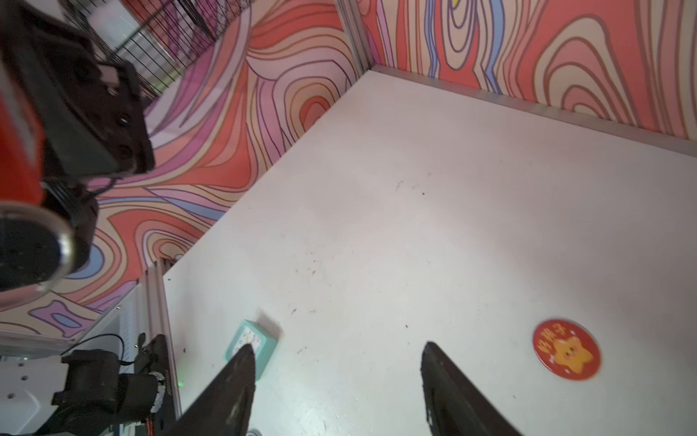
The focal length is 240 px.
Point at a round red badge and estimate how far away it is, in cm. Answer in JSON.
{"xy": [567, 350], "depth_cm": 23.5}
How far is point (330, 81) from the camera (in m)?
0.656
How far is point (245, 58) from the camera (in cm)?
52.5
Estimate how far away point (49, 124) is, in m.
0.092
